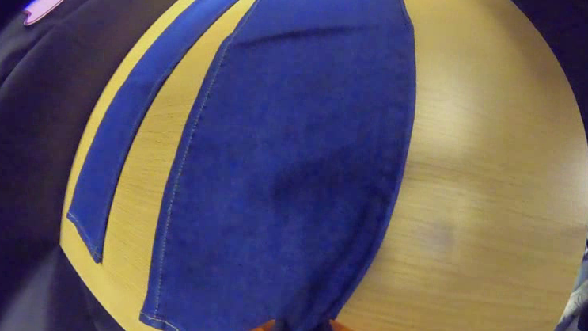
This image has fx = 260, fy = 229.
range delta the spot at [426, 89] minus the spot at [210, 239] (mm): -27
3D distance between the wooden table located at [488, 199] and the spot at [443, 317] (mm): 72
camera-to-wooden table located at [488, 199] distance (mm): 100
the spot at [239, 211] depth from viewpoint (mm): 159
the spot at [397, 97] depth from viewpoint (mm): 142
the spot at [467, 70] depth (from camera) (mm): 128
